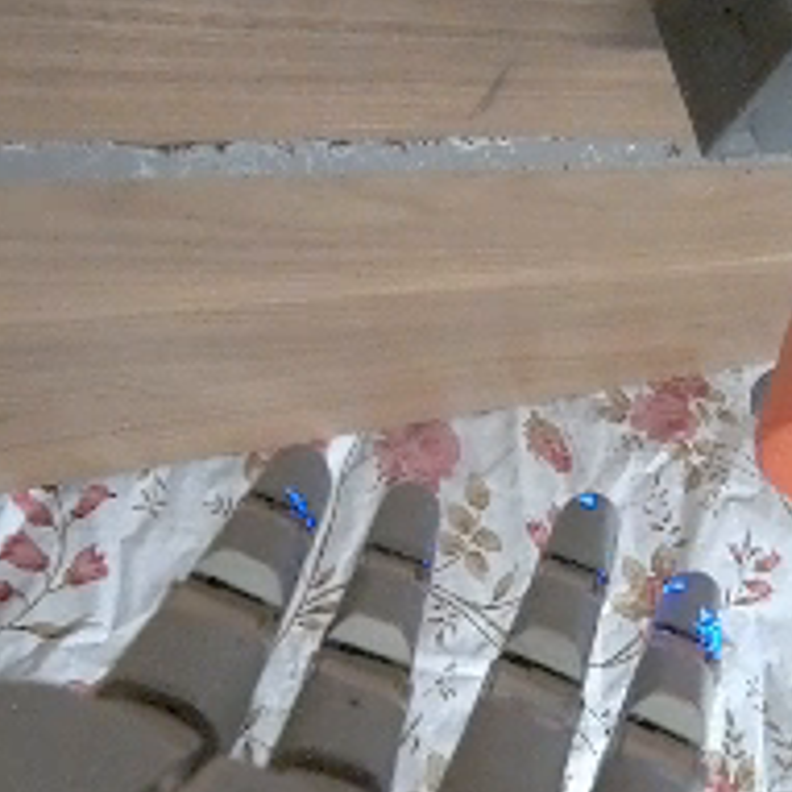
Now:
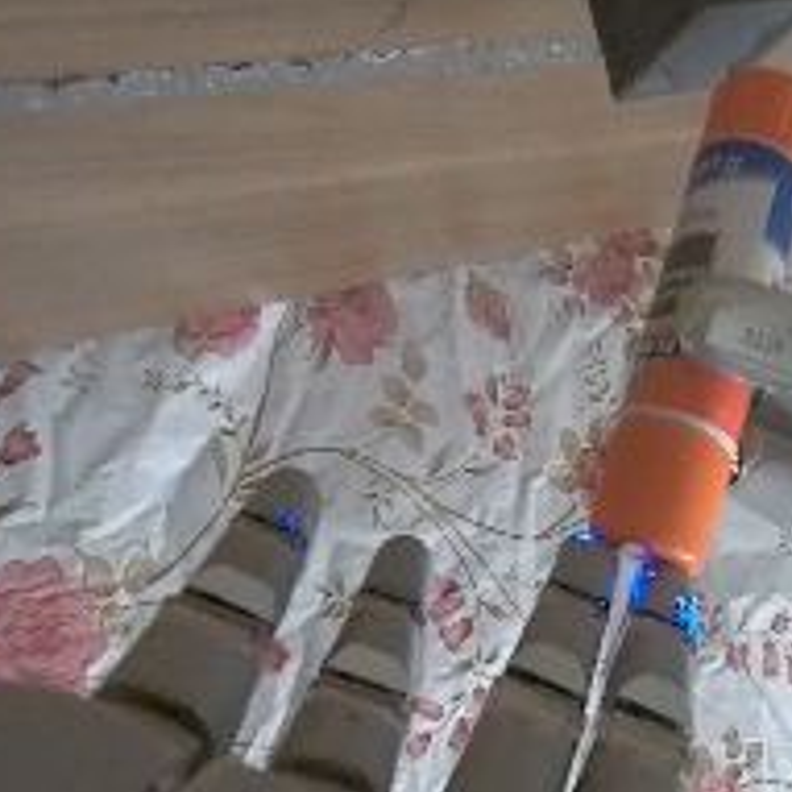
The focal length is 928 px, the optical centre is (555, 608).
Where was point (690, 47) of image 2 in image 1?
[778, 93]
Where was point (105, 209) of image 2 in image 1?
[196, 305]
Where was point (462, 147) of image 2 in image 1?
[535, 259]
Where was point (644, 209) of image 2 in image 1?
[696, 351]
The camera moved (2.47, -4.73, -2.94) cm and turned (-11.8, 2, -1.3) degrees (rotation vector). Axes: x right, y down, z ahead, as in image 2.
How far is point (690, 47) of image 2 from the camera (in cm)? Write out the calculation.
In image 1: (778, 93)
Lens distortion: small, but non-square pixels can throw off triangulation
Depth by eye ~ 29.5 cm
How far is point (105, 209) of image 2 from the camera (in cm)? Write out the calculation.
In image 1: (196, 305)
Lens distortion: small, but non-square pixels can throw off triangulation
Depth by eye ~ 38.7 cm
